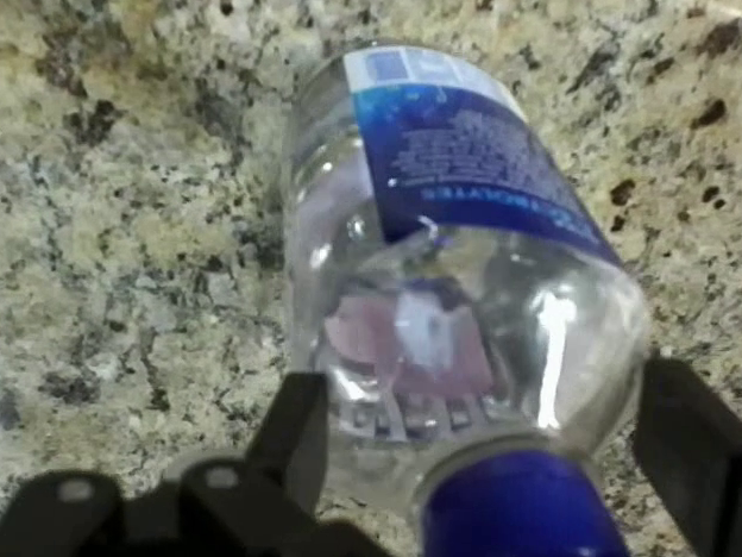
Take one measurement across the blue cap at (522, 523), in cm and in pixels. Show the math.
Physical size: about 3.0 cm
Edge pixels: (422, 525), (614, 522)
Apparent size = sqrt((614 - 422)^2 + (525 - 522)^2) = 192 px
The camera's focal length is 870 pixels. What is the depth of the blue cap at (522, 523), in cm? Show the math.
Depth = focal length * physical size / apparent size = 870 * 3.0 / 192 = 13.6 cm
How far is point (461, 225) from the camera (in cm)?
16.1
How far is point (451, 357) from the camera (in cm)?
15.4
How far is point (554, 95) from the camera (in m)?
0.269
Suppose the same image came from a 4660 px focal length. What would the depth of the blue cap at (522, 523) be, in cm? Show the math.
Depth = focal length * physical size / apparent size = 4660 * 3.0 / 192 = 72.8 cm
